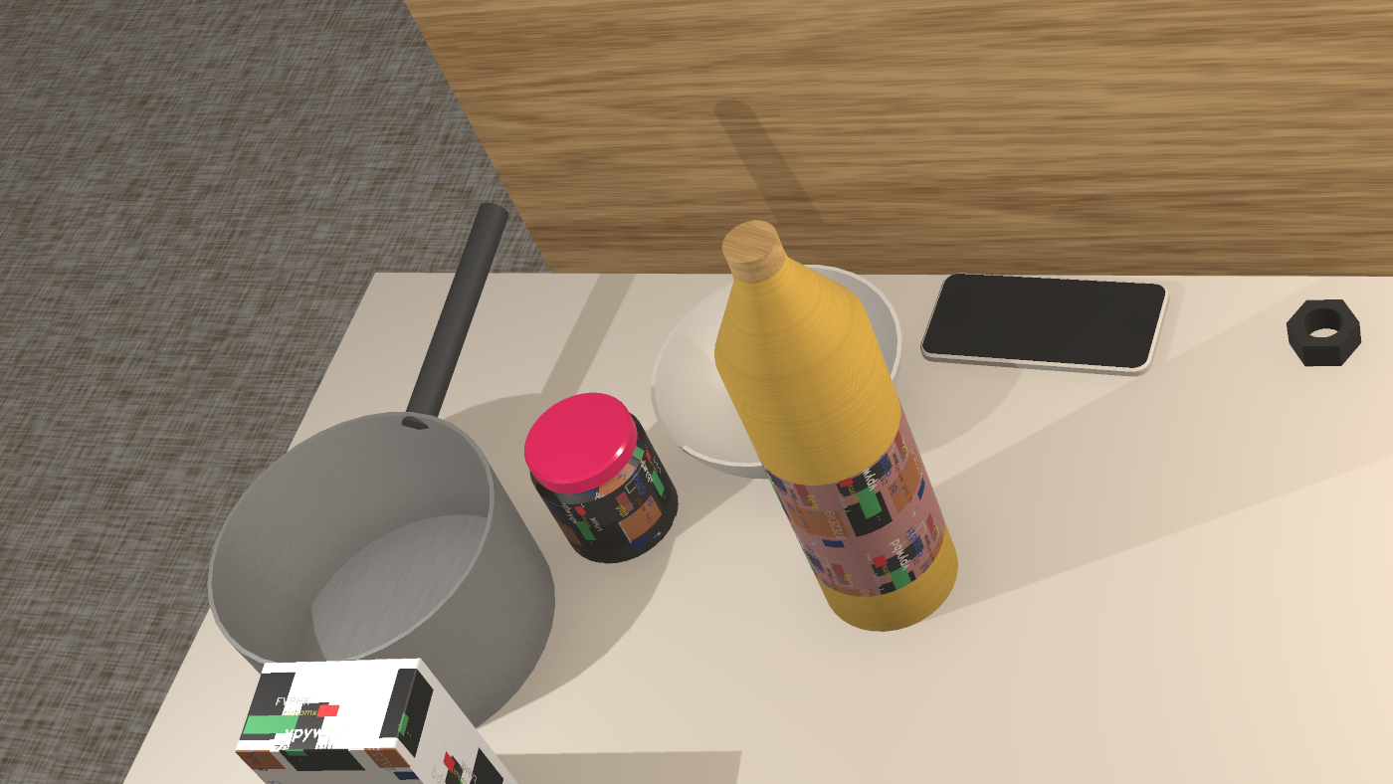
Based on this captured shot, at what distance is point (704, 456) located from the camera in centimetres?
127.6

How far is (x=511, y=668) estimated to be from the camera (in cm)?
126.6

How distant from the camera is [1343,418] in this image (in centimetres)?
121.3

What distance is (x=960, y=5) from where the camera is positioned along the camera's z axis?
58.03 inches

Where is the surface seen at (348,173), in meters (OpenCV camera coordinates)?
(-0.547, -0.343, 3.080)

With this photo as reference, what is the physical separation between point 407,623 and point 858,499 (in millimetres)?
377

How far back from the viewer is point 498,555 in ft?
4.043

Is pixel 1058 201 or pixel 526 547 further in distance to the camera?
pixel 1058 201

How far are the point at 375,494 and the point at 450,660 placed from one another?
0.630 feet

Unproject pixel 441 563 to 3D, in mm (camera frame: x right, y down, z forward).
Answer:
(-178, 120, 1365)

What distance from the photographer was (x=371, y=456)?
1.345m

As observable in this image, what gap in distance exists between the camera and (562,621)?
1.305 metres

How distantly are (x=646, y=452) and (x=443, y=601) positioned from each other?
173 millimetres

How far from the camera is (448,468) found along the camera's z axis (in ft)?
4.408

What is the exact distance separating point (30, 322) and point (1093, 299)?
220.5 centimetres

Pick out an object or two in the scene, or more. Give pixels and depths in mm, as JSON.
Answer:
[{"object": "phone", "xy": [1047, 323], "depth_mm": 1326}, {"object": "nut", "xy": [1323, 319], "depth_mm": 1255}]

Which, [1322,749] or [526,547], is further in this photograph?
[526,547]

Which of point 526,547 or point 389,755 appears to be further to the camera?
point 526,547
